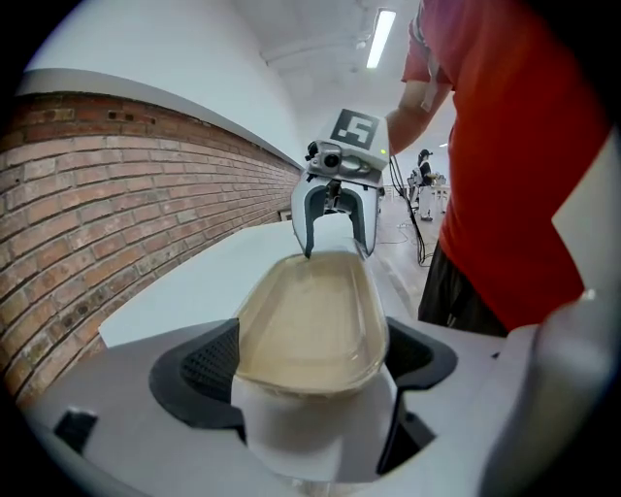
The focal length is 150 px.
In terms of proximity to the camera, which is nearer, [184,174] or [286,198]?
[184,174]

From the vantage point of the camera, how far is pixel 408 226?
2475 mm

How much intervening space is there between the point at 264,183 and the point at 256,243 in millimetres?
1151

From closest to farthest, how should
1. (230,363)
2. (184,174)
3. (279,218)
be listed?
(230,363)
(184,174)
(279,218)

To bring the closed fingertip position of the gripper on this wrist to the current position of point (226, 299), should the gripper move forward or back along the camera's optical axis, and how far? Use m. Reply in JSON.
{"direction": "forward", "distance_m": 0.119}

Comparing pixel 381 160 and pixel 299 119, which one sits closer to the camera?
pixel 381 160

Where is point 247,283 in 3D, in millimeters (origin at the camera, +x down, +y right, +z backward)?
(69, -123, -268)

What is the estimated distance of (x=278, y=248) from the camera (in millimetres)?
429

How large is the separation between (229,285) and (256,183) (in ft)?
4.14

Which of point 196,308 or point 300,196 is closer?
point 300,196

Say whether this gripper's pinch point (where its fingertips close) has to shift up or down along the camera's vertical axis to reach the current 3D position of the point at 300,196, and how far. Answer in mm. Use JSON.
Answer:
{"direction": "up", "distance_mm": 123}

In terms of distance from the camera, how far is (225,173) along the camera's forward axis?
2.797ft

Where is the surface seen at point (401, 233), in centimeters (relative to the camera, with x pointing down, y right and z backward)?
(-26.1, 153.8, -227.3)

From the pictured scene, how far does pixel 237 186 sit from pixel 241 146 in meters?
0.40

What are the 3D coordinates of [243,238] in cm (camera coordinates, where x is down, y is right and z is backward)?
(-4.8, -31.3, -64.0)

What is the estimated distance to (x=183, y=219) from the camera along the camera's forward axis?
552mm

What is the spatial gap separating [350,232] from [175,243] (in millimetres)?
713

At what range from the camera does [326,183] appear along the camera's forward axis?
18.8 centimetres

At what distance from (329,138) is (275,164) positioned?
6.288ft

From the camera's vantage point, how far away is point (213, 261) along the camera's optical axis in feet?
1.37

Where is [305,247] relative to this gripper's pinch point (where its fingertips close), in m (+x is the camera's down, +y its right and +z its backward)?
(-0.055, -0.015, -0.070)

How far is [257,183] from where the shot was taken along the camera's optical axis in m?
1.29

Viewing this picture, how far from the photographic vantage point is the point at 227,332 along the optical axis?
0.06 metres

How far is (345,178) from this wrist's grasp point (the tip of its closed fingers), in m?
0.17

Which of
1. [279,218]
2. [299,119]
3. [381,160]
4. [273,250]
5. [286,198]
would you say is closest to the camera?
[381,160]

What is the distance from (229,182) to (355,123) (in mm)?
1015

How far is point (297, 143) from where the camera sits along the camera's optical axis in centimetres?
245.7
